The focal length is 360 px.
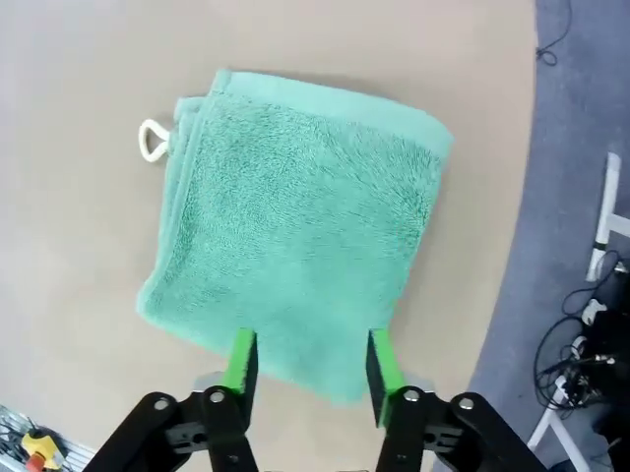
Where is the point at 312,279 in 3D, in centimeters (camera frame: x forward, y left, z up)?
(22.0, 0.2, -2.2)

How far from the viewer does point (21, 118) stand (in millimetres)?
232

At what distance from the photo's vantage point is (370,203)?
206 mm

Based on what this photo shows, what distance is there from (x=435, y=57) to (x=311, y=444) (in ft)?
1.092

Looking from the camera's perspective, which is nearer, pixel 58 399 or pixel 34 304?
pixel 34 304

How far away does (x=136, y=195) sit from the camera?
9.57 inches

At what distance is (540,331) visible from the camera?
119.3 centimetres

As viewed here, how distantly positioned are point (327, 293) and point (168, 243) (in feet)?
0.357

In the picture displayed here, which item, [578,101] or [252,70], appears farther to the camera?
[578,101]

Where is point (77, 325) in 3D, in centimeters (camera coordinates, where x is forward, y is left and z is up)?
(28.1, 22.9, -7.9)

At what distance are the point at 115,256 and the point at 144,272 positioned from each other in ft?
0.097

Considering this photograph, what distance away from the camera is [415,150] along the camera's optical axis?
19.7 centimetres

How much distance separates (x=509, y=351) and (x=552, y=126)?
866mm

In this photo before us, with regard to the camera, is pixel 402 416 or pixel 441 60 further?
pixel 441 60

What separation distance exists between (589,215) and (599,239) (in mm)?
109

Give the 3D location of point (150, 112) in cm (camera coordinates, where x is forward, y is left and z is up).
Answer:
(22.6, 12.0, 9.5)

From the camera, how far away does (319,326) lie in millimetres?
226

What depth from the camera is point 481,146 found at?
21.7cm

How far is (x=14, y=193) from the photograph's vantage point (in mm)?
252

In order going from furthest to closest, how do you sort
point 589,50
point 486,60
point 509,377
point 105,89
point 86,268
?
point 509,377
point 589,50
point 86,268
point 105,89
point 486,60

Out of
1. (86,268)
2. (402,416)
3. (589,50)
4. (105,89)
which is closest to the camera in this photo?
(402,416)

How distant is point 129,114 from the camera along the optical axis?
22.7 centimetres

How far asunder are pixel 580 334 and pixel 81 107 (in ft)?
5.542
